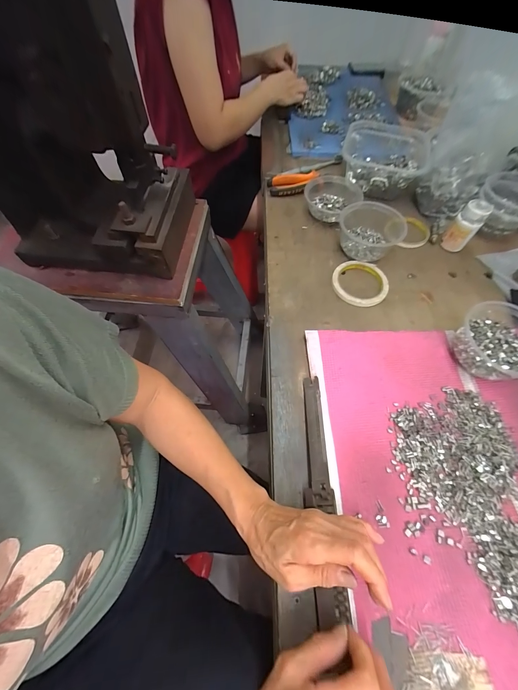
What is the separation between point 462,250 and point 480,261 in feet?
0.123

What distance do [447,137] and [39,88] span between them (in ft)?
2.122

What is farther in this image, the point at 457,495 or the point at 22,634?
the point at 457,495

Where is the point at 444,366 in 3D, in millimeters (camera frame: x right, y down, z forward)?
(278, 32, 409)

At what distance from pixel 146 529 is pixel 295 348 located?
33.8 cm

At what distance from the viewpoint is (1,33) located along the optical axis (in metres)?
0.292

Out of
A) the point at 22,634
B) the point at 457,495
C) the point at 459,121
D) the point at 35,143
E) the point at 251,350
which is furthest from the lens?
the point at 251,350

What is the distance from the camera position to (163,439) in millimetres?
345

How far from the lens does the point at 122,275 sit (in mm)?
536

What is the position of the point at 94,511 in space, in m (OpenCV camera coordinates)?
(-0.159, 0.162, 0.266)

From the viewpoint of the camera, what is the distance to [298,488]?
13.38 inches

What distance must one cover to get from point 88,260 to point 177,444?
0.411 m

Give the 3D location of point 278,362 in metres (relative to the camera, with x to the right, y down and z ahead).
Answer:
(0.030, 0.027, 0.417)

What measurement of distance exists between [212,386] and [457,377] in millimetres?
611

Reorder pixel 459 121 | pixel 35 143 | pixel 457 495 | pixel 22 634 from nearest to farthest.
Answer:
pixel 22 634 < pixel 457 495 < pixel 35 143 < pixel 459 121

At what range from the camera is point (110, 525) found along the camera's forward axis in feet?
0.993

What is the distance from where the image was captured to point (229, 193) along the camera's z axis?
0.864 metres

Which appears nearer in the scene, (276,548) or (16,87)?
(276,548)

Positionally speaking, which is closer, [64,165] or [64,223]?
[64,165]

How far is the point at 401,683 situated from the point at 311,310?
0.436 metres

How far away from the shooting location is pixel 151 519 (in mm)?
395

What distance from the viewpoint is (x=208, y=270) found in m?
0.772

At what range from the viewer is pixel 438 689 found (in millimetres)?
253
